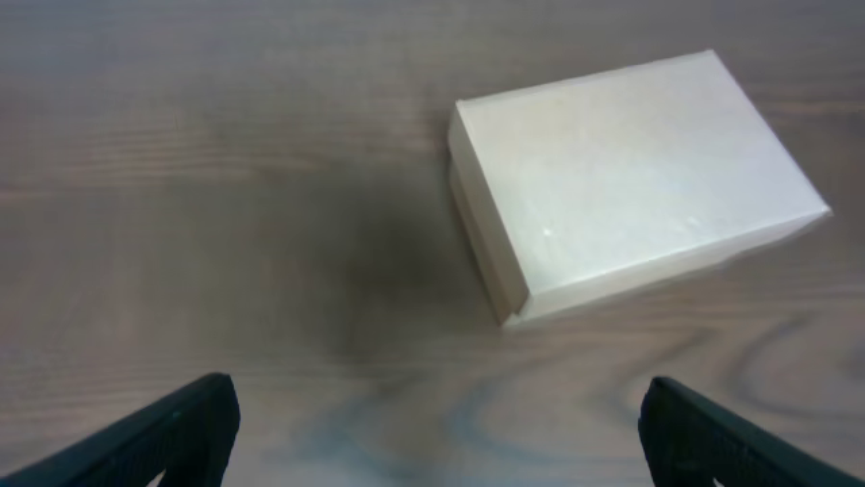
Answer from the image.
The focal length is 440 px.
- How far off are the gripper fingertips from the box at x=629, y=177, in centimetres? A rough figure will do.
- 22 centimetres
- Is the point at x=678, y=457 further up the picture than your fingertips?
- no
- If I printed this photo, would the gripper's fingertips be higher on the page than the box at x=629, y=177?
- no
